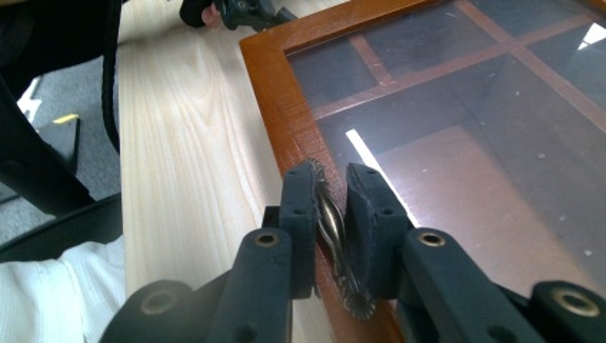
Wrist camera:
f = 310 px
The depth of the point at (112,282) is 0.256 m.
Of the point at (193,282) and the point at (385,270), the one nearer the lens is the point at (385,270).
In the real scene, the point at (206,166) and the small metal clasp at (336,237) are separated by 0.144 m, point to point.
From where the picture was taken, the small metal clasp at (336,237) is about 0.093 m away.
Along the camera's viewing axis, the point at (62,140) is 1.166 m out.
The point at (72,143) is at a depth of 1.147 m.
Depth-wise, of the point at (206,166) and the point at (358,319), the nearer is the point at (358,319).
